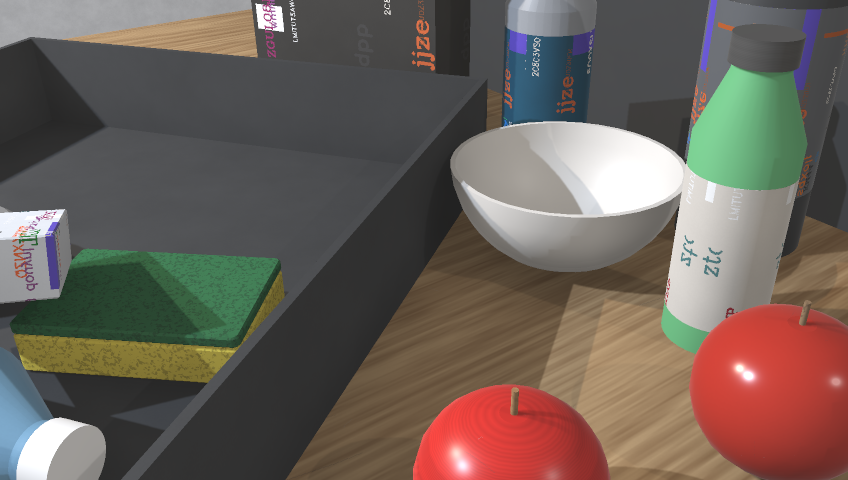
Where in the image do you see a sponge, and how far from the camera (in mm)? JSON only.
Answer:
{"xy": [148, 314], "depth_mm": 383}

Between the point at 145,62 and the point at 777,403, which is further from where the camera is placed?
the point at 145,62

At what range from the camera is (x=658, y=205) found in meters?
0.421

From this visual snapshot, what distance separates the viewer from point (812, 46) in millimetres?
416

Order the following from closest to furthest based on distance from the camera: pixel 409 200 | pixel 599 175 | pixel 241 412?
pixel 241 412 → pixel 409 200 → pixel 599 175

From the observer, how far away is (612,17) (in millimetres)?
875

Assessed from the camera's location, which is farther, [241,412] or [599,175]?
[599,175]

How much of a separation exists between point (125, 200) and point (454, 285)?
0.254m

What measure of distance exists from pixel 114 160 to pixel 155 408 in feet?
1.027

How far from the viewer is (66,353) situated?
1.253 ft

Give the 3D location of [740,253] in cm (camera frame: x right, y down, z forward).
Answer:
(14.7, 0.6, 36.8)

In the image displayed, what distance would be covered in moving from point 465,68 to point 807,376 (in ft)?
1.304

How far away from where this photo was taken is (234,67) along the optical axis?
0.615 m

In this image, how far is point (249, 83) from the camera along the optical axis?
61.7 cm

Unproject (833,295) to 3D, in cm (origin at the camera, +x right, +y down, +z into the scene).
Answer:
(23.0, 3.1, 44.6)

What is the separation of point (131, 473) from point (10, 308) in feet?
0.833

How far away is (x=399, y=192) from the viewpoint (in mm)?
415

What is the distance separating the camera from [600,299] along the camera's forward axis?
0.446 m

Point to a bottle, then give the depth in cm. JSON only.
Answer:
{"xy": [737, 186], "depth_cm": 35.4}
